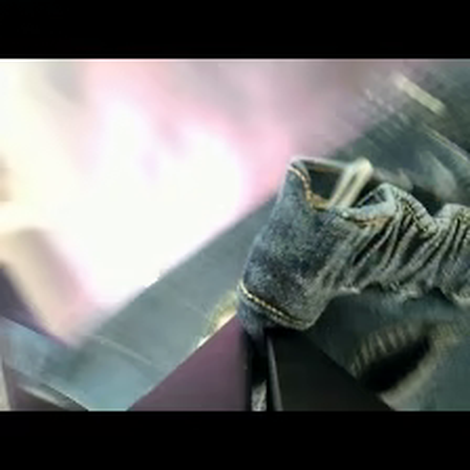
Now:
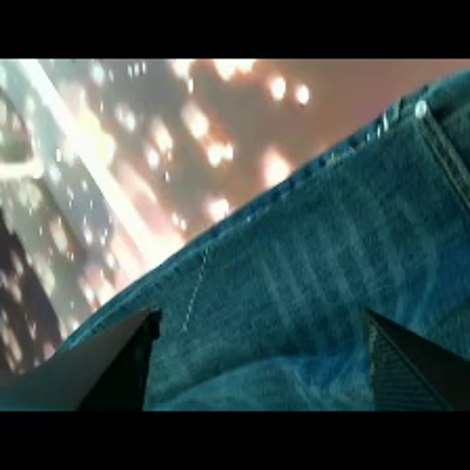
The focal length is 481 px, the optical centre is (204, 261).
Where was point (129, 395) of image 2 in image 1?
on the gripper
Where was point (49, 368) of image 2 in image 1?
on the gripper
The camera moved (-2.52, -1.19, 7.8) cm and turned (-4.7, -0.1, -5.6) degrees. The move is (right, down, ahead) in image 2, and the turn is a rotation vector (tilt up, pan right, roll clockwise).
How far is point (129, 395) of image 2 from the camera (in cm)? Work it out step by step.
In image 1: it moves with the camera, so can't triangulate
Estimated depth ≈ 14.2 cm
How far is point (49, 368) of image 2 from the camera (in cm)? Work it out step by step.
In image 1: it moves with the camera, so can't triangulate
Estimated depth ≈ 11.9 cm
